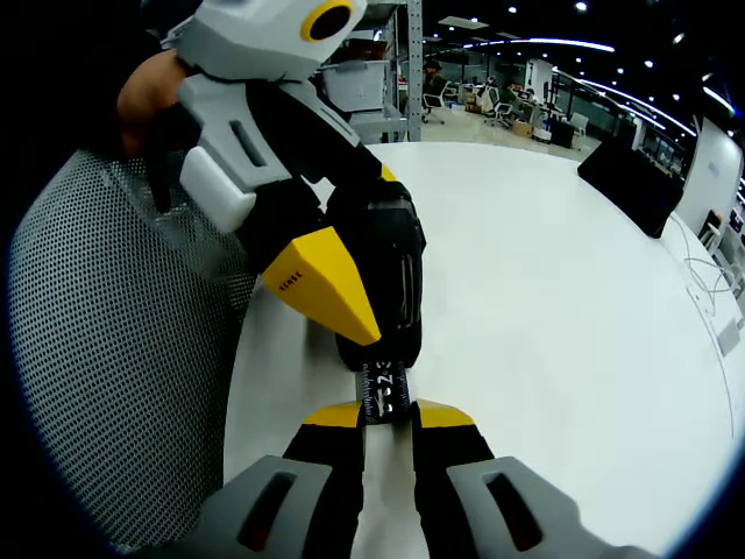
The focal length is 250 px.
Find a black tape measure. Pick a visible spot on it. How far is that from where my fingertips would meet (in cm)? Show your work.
Where the fingertips would meet: at (388, 399), depth ~ 12.5 cm
Black tape measure: at (387, 402), depth ~ 11.4 cm
Ahead = object depth - fingertip depth = 11.4 - 12.5 = -1.1 cm
Right of the fingertips ~ -0.1 cm
Down from the fingertips ~ -0.4 cm
Distance = sqrt(ahead**2 + right**2 + down**2) = sqrt((-1.1)**2 + (-0.1)**2 + (-0.4)**2) = 1.2 cm
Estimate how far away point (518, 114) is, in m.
3.111
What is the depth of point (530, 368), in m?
0.131
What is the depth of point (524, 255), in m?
0.200
